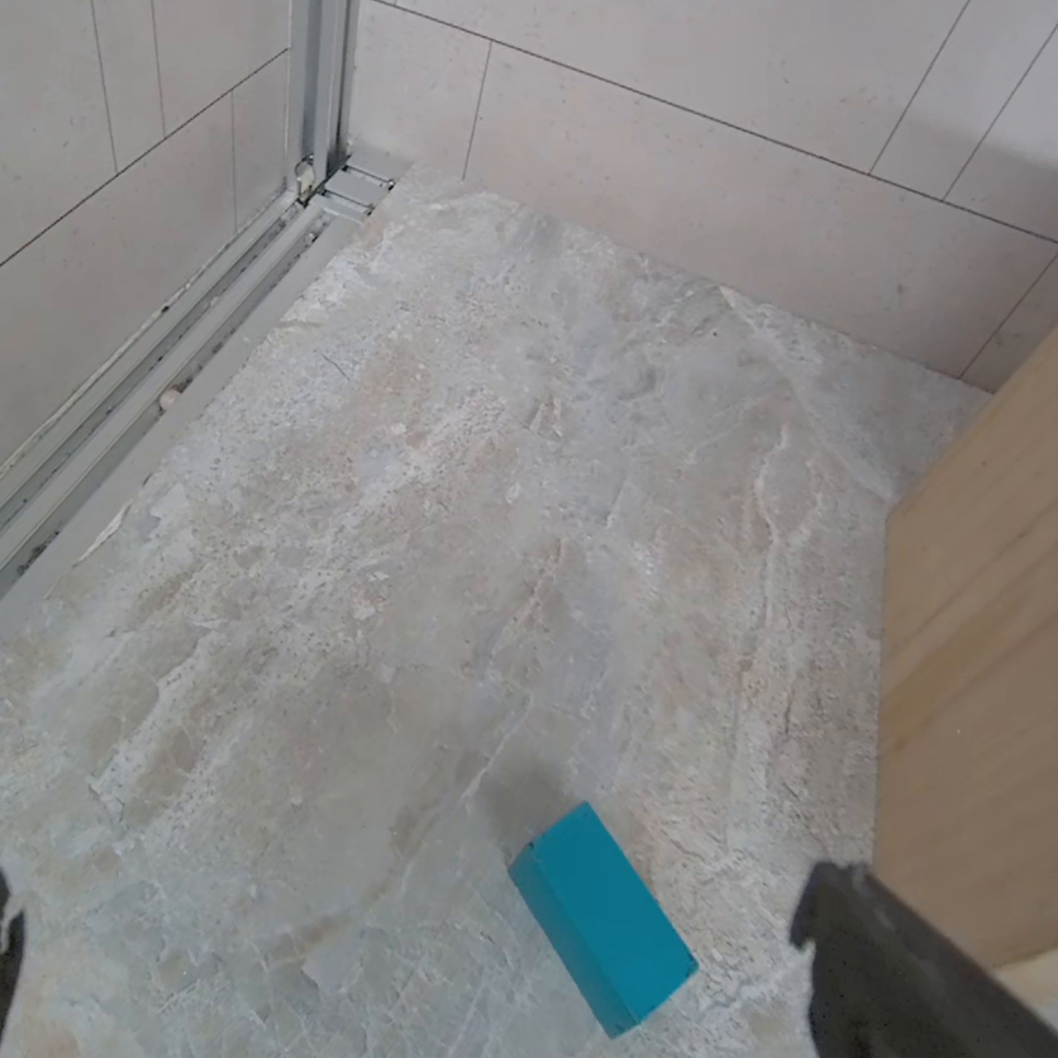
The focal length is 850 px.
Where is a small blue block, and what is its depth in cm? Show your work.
Position in the image: (625, 957)
Opposite edges: (556, 949), (646, 888)
Apparent span = √((646 - 556)² + (949 - 888)²) = 109 px
Actual span ≈ 3.1 cm
Depth = focal length × actual span / apparent span = 850 × 3.1 / 109 = 24.2 cm
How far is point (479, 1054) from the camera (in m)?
0.236
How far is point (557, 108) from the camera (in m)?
0.474
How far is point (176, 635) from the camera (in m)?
0.302
